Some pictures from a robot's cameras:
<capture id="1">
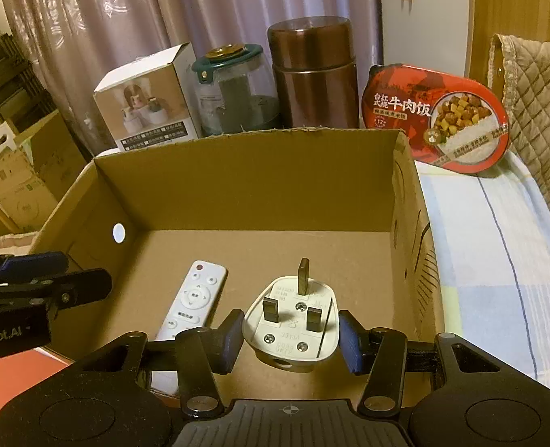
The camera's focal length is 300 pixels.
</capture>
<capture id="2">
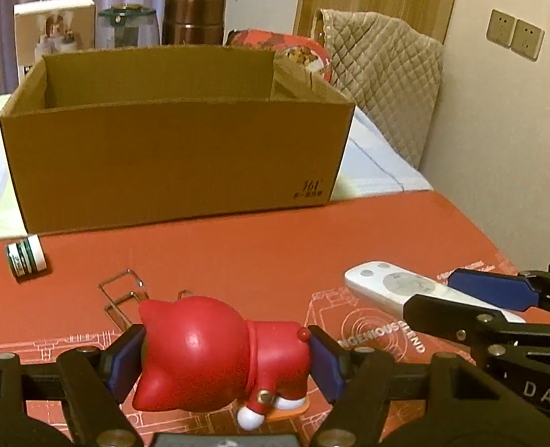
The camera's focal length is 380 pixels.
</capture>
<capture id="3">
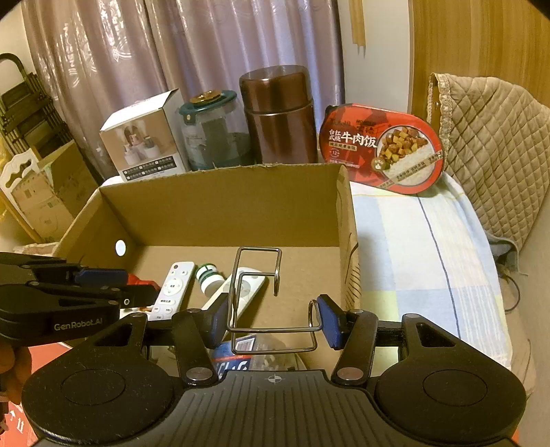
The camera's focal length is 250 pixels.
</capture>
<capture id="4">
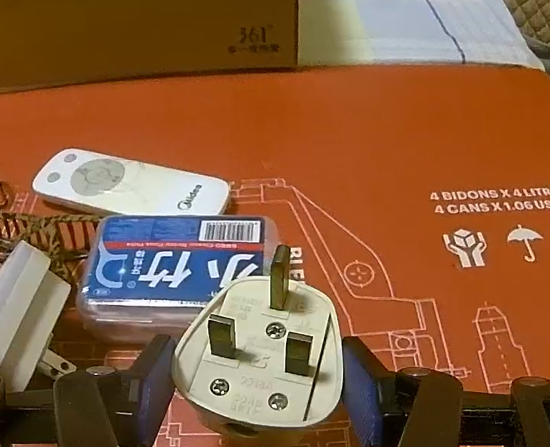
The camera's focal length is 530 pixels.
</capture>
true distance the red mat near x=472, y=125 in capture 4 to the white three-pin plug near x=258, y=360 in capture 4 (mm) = 273
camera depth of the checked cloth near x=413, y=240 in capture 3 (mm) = 316
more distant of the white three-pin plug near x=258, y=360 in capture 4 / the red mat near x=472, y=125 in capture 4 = red mat
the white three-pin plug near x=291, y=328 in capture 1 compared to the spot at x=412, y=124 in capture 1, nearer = white three-pin plug near x=291, y=328 in capture 1
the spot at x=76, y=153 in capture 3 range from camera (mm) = 866
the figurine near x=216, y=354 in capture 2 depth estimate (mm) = 115
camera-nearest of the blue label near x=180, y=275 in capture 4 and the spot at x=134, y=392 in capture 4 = spot at x=134, y=392 in capture 4
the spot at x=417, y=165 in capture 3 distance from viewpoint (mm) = 338
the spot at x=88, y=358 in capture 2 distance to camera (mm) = 90
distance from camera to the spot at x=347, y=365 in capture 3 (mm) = 61
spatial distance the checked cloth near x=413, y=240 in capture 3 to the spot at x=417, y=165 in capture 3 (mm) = 120
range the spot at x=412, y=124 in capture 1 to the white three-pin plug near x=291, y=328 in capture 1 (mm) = 347
